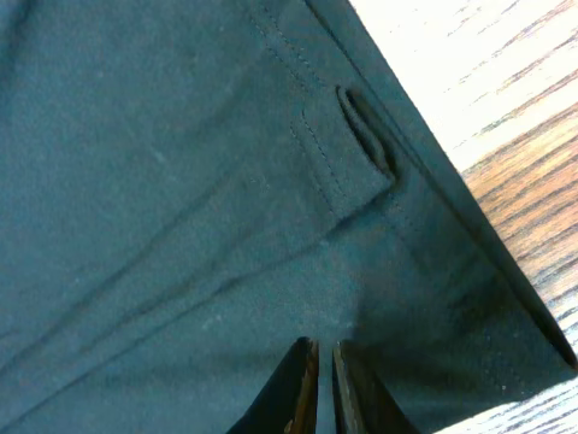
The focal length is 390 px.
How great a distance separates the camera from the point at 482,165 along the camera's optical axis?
0.119 meters

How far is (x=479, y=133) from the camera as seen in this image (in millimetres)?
119

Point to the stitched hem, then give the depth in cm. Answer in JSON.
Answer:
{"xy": [363, 133], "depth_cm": 13.0}

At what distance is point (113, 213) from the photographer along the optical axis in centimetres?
17.7

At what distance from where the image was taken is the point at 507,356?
122 mm

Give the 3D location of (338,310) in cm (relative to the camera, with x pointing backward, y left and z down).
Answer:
(-14.1, -1.8, 3.4)

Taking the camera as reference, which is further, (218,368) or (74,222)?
(74,222)

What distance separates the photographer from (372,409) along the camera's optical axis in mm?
60

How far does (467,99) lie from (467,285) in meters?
0.060

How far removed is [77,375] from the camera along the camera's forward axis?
0.652ft

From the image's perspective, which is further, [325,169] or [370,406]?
[325,169]

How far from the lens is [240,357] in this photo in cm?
16.0

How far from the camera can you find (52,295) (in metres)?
0.198

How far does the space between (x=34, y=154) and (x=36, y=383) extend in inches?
4.57

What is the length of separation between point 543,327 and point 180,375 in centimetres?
14.3

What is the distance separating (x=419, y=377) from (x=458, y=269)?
0.135 ft

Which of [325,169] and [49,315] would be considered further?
[49,315]

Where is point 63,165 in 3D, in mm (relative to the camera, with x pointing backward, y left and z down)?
(-185, 101, -23)
